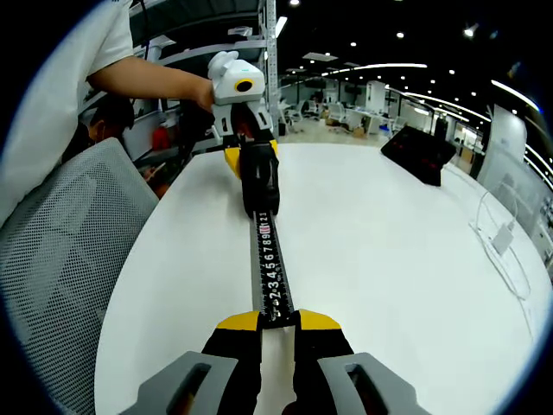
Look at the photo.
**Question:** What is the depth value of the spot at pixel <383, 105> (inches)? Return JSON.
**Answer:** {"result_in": 159.9}

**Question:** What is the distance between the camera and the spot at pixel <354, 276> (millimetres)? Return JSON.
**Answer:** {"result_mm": 153}

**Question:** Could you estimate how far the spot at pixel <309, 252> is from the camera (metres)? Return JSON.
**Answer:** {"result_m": 0.183}

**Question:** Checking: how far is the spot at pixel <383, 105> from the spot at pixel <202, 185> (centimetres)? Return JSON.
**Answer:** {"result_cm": 601.2}

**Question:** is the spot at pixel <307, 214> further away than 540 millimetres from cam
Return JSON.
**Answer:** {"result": false}

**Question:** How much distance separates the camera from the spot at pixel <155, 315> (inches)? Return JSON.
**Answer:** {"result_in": 4.7}

